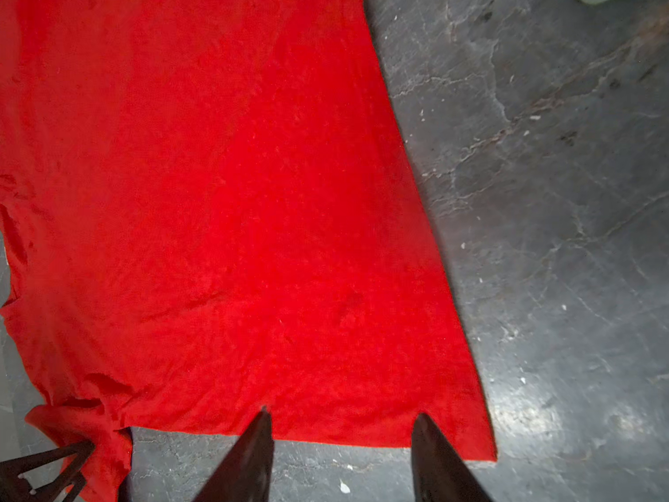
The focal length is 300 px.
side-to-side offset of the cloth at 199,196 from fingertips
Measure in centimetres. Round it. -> From here, 12 cm left.
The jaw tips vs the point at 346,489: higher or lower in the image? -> The jaw tips are higher in the image.
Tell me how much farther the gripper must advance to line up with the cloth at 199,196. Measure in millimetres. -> About 186 mm, forward only.
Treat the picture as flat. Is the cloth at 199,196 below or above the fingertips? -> In the picture, the cloth at 199,196 is above the fingertips.
